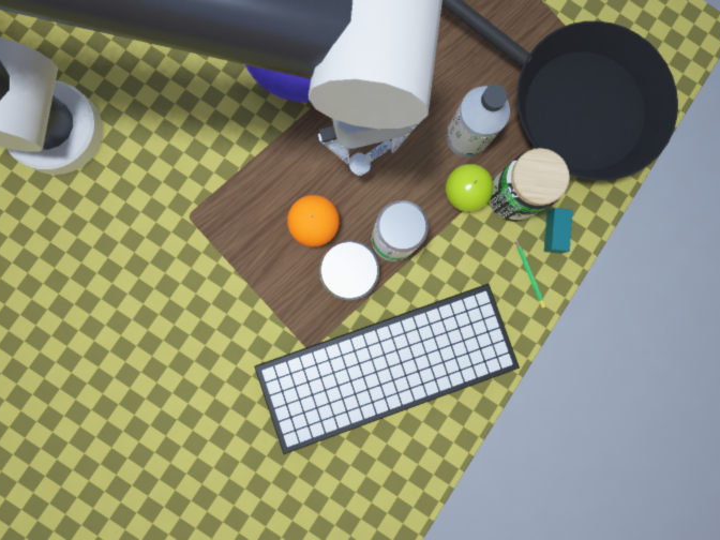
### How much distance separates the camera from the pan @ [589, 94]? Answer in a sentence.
The picture puts the pan @ [589, 94] at a depth of 0.820 m.

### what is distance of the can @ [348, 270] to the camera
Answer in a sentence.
Along the camera's viewing axis, the can @ [348, 270] is 0.754 m out.

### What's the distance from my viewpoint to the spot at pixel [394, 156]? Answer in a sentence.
The depth at the spot at pixel [394, 156] is 0.806 m.

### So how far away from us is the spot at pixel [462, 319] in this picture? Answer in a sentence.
The depth of the spot at pixel [462, 319] is 0.771 m.

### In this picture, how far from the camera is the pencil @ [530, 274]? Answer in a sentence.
As far as I can tell, the pencil @ [530, 274] is 0.791 m from the camera.

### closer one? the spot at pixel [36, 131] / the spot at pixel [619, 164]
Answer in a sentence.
Looking at the spot at pixel [36, 131] and the spot at pixel [619, 164], the camera sits closer to the spot at pixel [36, 131].

